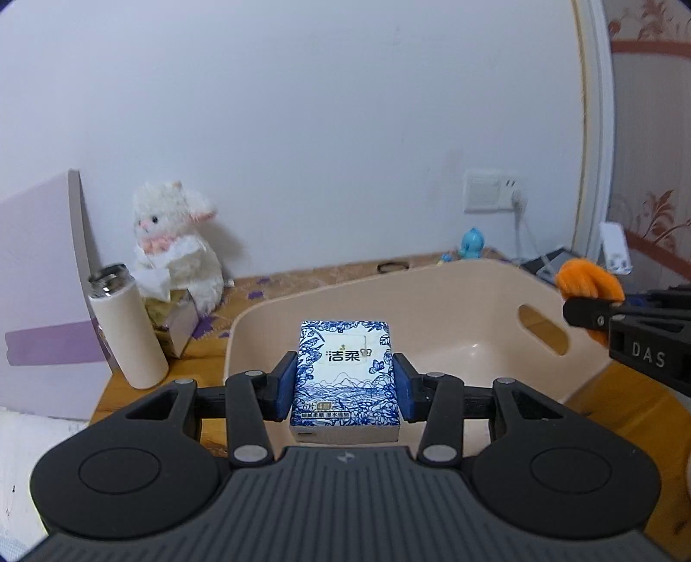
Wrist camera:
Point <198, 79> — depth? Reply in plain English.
The distance from the camera to point <198, 79> is 0.432 metres.
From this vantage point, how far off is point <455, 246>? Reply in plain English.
The range from the camera to point <455, 246> is 0.674 metres.
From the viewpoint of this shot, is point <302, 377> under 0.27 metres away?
yes
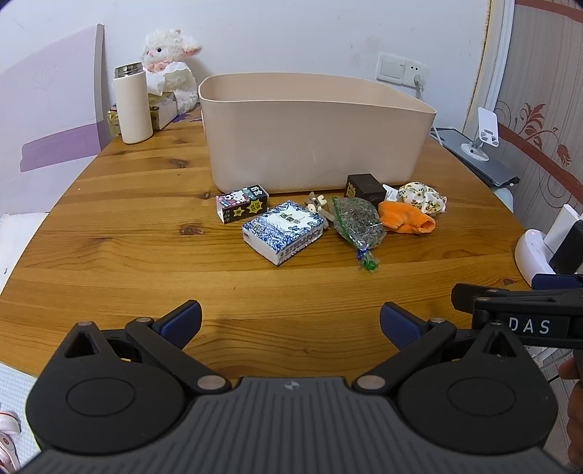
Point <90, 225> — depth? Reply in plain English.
The distance from the camera to point <90, 225> is 0.257 metres.
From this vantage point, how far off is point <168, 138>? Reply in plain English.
The range from the camera to point <168, 138> is 0.448 metres.
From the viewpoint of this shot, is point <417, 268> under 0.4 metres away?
yes
